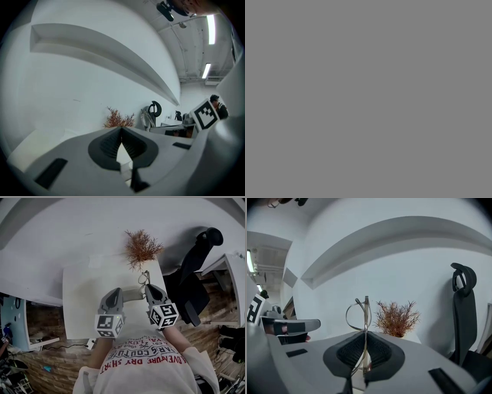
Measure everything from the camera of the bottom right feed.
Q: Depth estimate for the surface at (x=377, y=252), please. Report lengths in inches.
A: It's roughly 16.6 inches from the lens.
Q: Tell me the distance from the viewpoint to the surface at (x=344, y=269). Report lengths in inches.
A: It's roughly 20.1 inches from the lens.
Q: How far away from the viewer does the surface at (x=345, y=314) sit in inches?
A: 20.8 inches from the camera.
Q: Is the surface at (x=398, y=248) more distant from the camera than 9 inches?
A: Yes
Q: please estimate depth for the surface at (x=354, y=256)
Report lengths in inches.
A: 18.7 inches.
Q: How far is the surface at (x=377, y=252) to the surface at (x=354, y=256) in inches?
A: About 7.1 inches apart.
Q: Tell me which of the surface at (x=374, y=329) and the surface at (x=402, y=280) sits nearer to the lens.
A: Should be the surface at (x=402, y=280).
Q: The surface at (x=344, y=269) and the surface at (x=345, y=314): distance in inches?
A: Roughly 15.3 inches in a straight line.
